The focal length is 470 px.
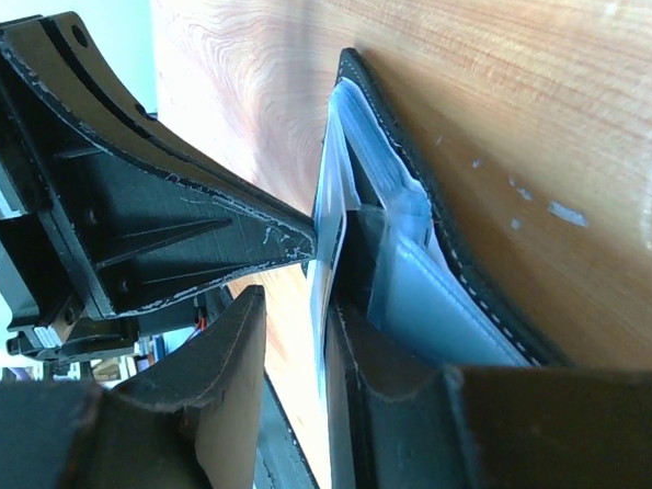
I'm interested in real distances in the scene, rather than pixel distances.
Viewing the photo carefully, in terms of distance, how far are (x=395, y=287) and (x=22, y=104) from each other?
0.388 ft

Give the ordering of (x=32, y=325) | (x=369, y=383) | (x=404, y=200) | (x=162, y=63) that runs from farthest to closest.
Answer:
(x=162, y=63) → (x=32, y=325) → (x=404, y=200) → (x=369, y=383)

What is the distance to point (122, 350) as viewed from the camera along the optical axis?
0.374 metres

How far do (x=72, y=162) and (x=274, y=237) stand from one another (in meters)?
0.073

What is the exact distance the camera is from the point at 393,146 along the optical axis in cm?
13.1

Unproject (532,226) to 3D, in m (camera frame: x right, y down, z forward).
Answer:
(0.045, -0.004, 0.107)

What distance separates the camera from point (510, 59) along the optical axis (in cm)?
10.5

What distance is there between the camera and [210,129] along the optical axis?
0.348 m

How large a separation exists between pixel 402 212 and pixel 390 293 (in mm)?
21

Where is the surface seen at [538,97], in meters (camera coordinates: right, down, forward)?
(0.044, -0.031, 0.100)

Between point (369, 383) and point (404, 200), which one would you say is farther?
point (404, 200)

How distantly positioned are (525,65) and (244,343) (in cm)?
8.3

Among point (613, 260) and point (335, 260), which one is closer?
point (613, 260)

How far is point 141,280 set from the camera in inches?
6.98

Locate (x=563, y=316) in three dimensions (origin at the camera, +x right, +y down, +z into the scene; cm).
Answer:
(5.0, 1.5, 10.4)

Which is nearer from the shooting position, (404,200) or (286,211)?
(404,200)

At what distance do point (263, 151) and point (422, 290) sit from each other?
0.159 m

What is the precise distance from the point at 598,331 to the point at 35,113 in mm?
156

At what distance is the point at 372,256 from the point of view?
130 millimetres

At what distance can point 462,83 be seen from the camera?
11.8 cm

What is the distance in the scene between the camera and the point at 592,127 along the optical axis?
0.091 m

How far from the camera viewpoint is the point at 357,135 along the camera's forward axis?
0.140m

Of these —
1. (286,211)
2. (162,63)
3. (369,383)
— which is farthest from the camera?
(162,63)
